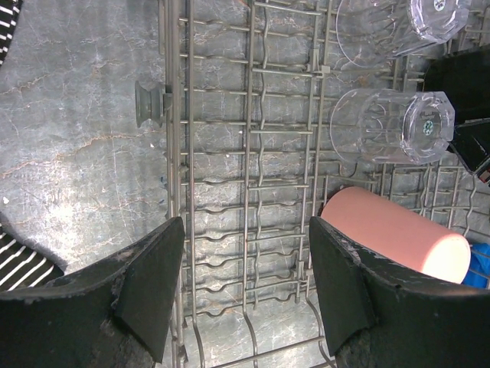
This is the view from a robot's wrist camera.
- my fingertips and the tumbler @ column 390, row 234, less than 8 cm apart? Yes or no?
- no
